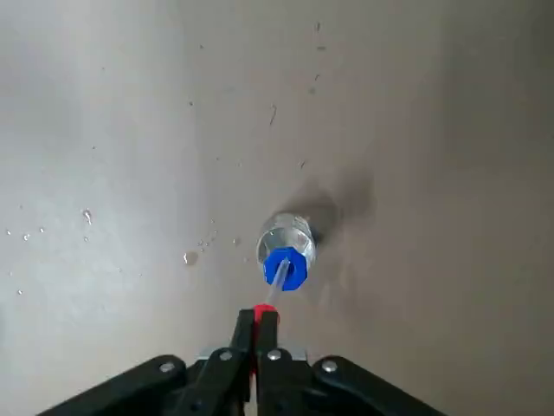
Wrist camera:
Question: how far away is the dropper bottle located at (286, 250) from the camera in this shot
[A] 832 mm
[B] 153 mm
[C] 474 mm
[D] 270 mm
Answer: D

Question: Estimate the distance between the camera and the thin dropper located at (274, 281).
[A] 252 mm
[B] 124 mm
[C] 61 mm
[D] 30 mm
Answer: A

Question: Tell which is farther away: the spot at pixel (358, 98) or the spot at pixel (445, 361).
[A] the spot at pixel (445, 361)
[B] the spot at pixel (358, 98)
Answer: A

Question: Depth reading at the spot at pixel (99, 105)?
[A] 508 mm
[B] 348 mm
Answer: B

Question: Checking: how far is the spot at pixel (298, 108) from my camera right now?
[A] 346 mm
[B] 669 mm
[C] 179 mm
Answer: A

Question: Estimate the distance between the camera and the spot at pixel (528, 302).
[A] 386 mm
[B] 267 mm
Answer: A

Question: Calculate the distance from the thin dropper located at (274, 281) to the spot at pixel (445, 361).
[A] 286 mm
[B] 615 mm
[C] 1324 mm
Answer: A

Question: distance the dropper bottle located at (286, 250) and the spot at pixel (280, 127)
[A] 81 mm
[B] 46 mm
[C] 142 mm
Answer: C

